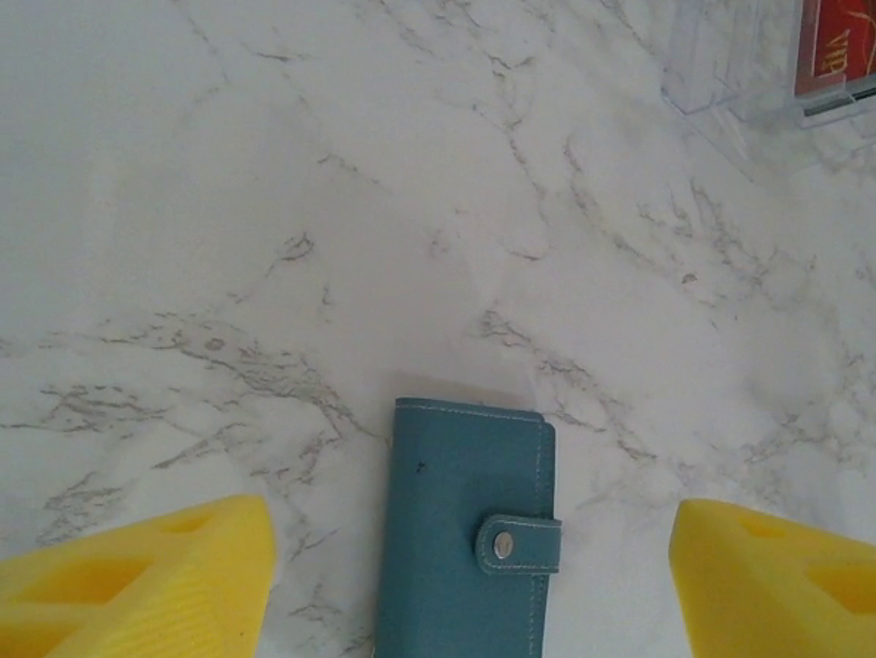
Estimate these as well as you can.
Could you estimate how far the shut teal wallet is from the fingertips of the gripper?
12.1 centimetres

